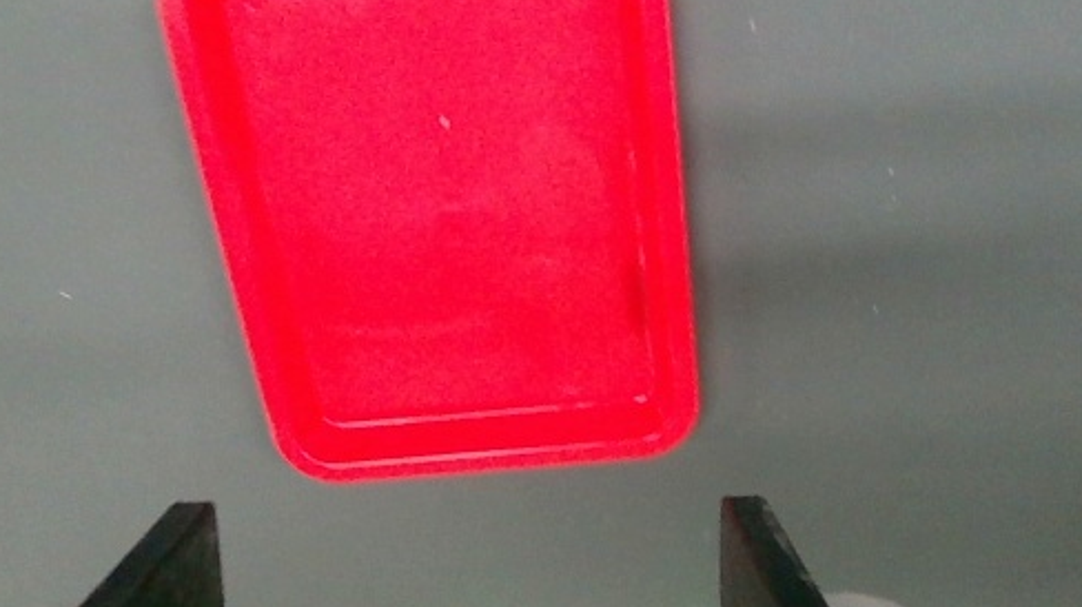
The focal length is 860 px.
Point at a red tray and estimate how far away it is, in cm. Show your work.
Pixel: (429, 87)
Opposite edges: (213, 213), (678, 161)
Size in the image = √((678 − 213)² + (213 − 161)²) = 468 px
True size ≈ 26.7 cm
Distance = focal length × true size / size in the image = 860 × 26.7 / 468 = 49.1 cm
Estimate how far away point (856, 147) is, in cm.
48.5
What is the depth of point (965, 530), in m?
0.566
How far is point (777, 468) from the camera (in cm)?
55.8
